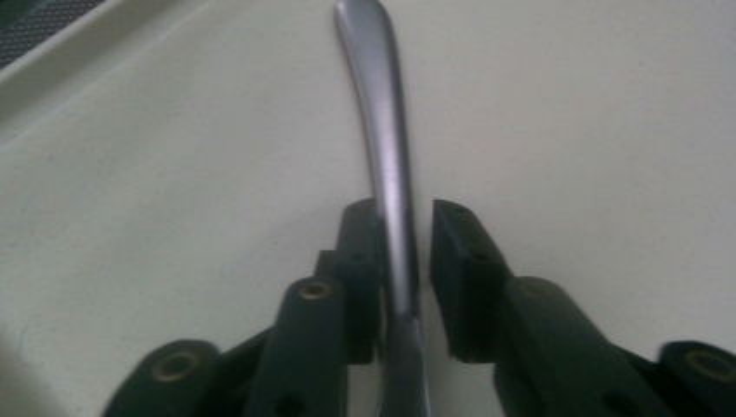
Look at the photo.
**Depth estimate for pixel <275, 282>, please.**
4.4 in

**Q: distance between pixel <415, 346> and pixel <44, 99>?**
5.2 in

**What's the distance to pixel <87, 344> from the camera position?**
4.1 in

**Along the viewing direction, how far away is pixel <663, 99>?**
5.4 in

